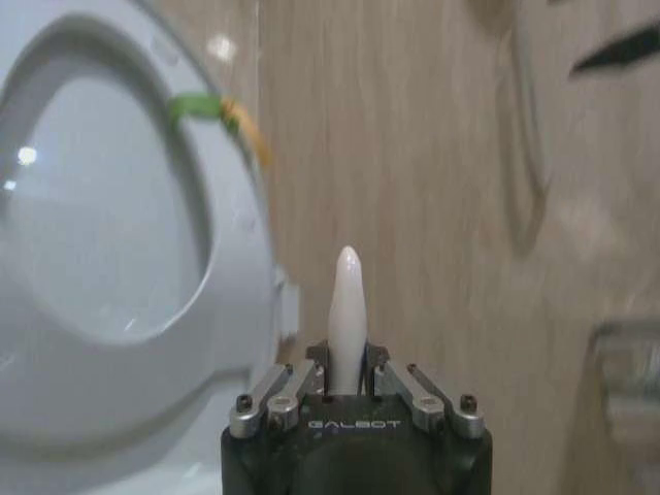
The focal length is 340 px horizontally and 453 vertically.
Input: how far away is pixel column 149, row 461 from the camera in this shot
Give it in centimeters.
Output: Roughly 35.1 cm from the viewpoint.
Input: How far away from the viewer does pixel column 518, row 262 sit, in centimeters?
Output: Pixel column 518, row 262 sits about 54.9 cm away.
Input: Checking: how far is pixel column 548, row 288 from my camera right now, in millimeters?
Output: About 521 mm.
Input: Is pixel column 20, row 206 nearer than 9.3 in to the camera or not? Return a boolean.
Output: False
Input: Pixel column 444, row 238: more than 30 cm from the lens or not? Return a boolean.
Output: True
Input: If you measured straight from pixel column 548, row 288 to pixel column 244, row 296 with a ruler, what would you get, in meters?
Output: Just about 0.463 m.
